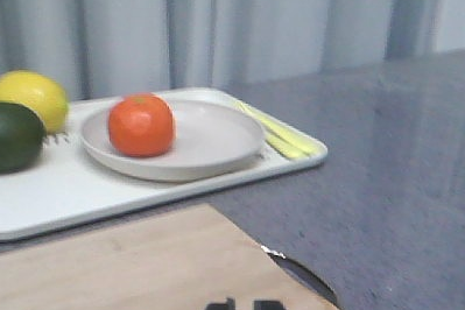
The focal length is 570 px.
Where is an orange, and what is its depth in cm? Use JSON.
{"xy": [140, 121], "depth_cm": 57.4}
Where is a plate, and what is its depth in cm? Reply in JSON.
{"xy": [217, 141], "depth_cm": 66.6}
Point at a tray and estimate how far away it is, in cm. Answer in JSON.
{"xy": [68, 190], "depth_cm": 53.6}
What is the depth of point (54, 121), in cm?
63.3
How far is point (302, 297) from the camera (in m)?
0.388
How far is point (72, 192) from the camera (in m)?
0.532
